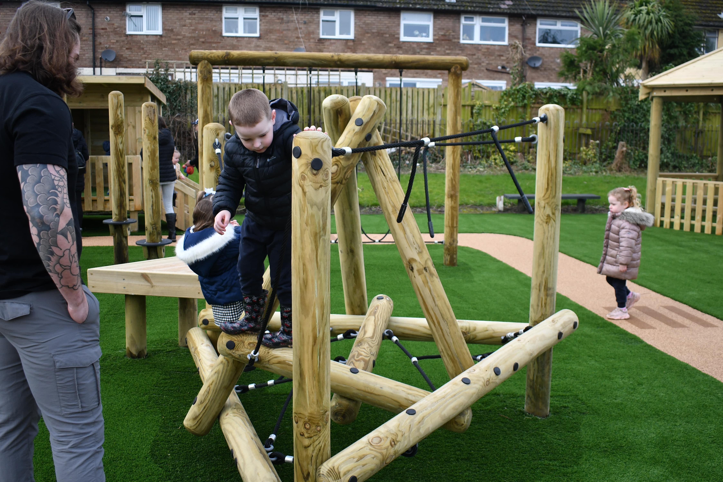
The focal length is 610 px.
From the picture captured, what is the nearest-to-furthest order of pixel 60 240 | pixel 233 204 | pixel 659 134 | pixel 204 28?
pixel 60 240, pixel 233 204, pixel 659 134, pixel 204 28

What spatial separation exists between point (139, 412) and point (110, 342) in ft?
4.78

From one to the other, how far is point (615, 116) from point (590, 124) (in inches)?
31.1

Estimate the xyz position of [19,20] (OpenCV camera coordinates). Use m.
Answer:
(-1.14, -0.74, 2.05)

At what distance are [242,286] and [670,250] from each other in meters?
8.22

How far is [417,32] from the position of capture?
23924mm

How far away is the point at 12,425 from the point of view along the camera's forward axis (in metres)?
2.24

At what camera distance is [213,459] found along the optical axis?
3.25 m

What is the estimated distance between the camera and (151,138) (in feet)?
19.0

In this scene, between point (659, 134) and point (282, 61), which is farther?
point (659, 134)

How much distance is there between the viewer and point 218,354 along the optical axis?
12.1 ft

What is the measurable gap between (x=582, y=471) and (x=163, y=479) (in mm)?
2124

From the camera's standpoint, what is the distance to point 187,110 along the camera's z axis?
17717 mm

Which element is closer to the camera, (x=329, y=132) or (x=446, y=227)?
(x=329, y=132)

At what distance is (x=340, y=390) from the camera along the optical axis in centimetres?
298

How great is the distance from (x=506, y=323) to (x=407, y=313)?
2030 millimetres

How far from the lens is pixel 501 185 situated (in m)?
15.4

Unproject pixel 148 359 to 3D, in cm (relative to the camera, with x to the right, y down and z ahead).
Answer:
(-162, 90, 468)

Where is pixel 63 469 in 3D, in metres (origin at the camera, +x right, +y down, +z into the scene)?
(-1.01, 0.77, 2.09)

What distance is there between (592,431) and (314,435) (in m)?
1.99

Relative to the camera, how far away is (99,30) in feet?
73.2

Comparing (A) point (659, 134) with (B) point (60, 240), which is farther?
(A) point (659, 134)

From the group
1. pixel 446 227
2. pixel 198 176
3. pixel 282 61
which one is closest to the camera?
pixel 282 61
